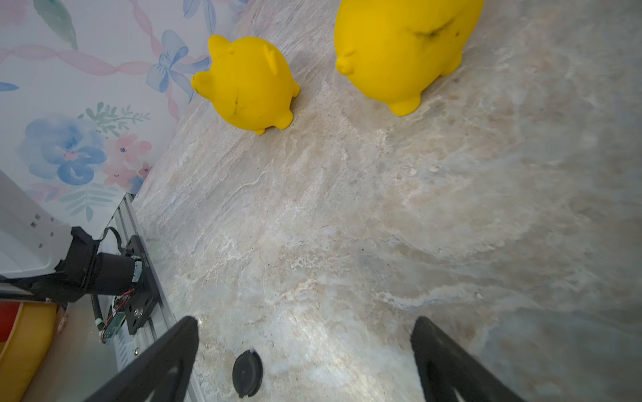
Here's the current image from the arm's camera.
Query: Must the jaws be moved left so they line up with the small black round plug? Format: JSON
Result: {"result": true}
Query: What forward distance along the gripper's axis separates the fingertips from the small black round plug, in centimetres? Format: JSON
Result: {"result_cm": 6.0}
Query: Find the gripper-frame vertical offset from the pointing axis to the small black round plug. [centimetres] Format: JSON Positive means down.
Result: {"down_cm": 14.4}
